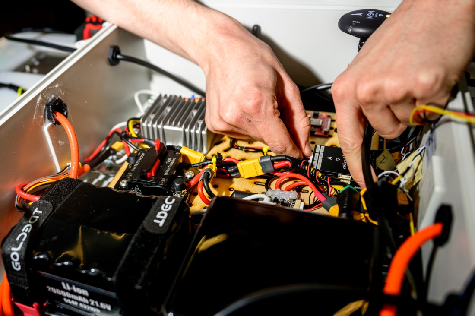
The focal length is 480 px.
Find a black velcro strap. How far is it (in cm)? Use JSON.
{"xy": [147, 248], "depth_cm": 36.8}
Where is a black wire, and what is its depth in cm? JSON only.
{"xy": [160, 71], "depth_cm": 63.0}
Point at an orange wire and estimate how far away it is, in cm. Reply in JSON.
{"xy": [71, 144], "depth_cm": 49.0}
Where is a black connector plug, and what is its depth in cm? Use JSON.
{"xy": [446, 222], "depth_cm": 33.8}
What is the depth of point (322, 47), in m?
0.586
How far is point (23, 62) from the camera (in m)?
0.659
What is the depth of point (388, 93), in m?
0.392
